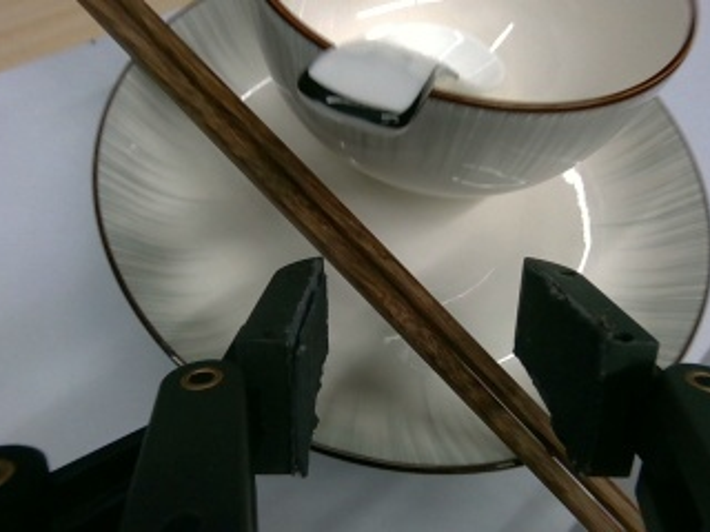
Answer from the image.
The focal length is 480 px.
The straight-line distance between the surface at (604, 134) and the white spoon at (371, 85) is 2.8in.
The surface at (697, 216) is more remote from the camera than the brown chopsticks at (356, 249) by 1.7in.
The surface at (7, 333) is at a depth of 5.5in.
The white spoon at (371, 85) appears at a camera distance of 2.7in.
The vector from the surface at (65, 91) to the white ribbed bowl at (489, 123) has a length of 6.3in.
